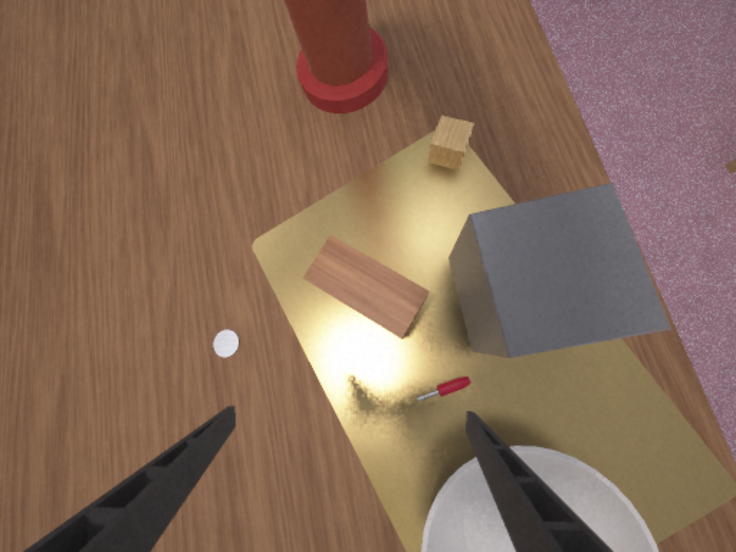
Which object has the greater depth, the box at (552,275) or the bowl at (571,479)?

The bowl is the more distant one.

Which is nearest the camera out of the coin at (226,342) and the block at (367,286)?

Closer: the block

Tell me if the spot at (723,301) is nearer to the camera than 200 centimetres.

Yes.

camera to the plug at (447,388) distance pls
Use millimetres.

About 238 millimetres from the camera.

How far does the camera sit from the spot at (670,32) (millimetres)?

Roughly 1110 millimetres.

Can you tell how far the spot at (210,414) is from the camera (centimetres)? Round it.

Looks like 27 centimetres.

